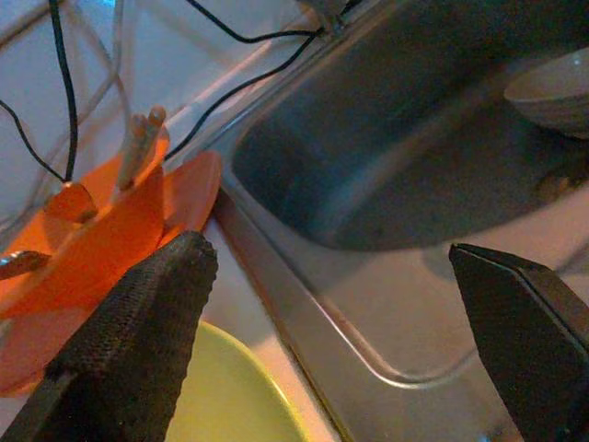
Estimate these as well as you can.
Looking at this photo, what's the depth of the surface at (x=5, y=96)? roughly 39.8 cm
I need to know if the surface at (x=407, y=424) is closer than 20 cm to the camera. yes
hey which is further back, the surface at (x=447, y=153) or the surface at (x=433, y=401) the surface at (x=447, y=153)
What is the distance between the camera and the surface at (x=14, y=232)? roughly 45.0 cm
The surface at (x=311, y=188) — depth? roughly 46.2 cm
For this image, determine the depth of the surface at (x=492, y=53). roughly 48.4 cm
